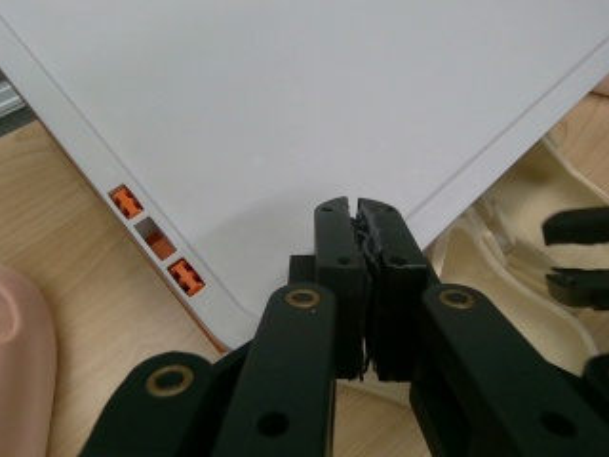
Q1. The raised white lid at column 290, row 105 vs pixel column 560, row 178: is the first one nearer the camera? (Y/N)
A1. Y

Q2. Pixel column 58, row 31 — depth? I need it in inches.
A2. Roughly 5.0 in from the viewpoint.

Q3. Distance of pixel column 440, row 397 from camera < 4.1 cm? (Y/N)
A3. N

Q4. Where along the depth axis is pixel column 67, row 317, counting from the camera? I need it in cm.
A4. That's 25.8 cm.

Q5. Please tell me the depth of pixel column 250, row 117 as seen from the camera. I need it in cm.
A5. Roughly 12.6 cm from the viewpoint.

